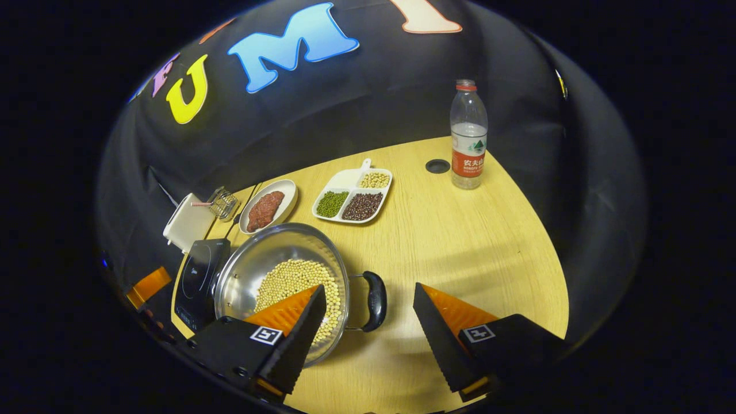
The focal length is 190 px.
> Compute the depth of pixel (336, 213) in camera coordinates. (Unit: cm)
Roughly 35.9 cm.
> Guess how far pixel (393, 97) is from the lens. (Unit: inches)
Roughly 15.1 in.
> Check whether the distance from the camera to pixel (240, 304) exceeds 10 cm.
Yep.
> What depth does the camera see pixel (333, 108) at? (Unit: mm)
Roughly 418 mm.
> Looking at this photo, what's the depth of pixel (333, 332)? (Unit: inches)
Roughly 7.4 in.
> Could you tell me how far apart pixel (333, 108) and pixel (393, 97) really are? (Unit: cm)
Roughly 16.2 cm.
